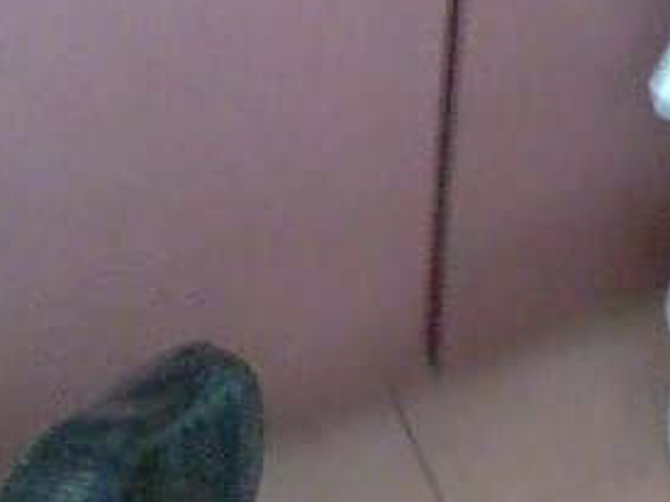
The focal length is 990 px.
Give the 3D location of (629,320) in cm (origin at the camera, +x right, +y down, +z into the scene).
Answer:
(27.7, 6.5, 88.5)

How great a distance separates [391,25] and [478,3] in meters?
0.05

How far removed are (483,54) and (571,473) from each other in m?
0.43

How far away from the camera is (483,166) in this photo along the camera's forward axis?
597 millimetres

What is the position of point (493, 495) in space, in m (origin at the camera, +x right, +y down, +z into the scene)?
(0.133, 0.207, 0.801)

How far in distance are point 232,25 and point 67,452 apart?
392mm

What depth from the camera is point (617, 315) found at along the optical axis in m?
0.87

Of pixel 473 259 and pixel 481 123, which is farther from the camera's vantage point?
pixel 473 259

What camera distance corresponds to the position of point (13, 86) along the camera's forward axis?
439 millimetres

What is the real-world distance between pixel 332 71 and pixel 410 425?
0.42 meters

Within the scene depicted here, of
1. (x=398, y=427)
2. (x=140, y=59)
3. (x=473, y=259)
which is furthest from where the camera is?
(x=398, y=427)

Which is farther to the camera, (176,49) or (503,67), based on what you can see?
(503,67)

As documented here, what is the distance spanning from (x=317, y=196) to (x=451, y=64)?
0.11m

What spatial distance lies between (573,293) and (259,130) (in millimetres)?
386

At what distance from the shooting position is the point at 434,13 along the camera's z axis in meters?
0.48

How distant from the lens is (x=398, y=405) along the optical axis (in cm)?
84.3

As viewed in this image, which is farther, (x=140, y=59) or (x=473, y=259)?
(x=473, y=259)

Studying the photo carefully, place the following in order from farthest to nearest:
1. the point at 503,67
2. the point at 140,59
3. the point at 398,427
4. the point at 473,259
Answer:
the point at 398,427 → the point at 473,259 → the point at 503,67 → the point at 140,59

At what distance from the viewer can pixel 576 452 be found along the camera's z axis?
81.9cm

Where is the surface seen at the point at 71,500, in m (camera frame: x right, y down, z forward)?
(-0.018, 0.017, 0.069)

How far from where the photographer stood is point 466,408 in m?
0.84

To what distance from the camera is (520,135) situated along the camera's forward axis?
58.3 centimetres

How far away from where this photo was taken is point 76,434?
0.251ft
